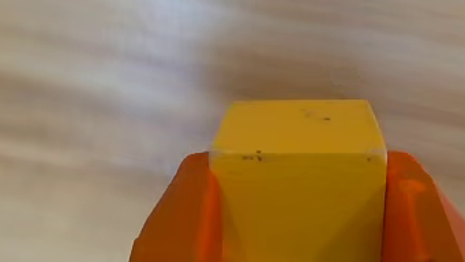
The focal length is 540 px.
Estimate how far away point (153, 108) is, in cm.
18.1
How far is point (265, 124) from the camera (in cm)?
14.0
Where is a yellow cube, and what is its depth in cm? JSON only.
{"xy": [296, 165], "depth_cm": 12.4}
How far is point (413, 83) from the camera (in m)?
0.182
